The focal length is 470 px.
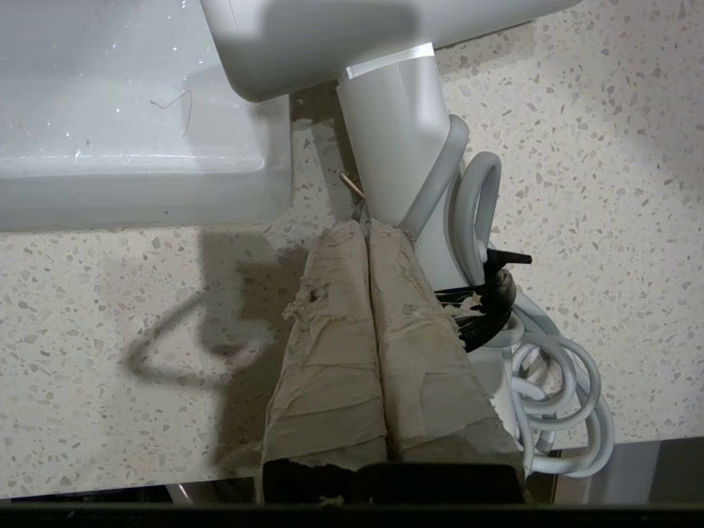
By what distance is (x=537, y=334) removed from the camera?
207 millimetres

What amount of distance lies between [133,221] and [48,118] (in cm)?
14.7

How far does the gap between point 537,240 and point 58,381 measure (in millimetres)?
226

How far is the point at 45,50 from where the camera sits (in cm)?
27.8

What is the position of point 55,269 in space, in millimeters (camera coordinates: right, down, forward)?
(-127, 2, 193)

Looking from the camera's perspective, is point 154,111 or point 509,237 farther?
point 154,111

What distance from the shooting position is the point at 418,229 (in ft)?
0.541

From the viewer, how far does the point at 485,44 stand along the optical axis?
198 mm

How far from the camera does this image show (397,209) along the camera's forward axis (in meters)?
0.168

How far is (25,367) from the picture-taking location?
0.198 m

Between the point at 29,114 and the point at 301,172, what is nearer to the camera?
the point at 301,172

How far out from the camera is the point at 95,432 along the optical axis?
0.688 feet

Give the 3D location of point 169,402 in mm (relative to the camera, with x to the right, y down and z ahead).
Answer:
(-85, 64, 213)

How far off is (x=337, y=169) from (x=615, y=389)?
18.1 centimetres

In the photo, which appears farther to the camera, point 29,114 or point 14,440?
point 29,114

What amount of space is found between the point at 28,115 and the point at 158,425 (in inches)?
8.65

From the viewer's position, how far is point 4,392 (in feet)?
0.652

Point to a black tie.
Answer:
(490,307)
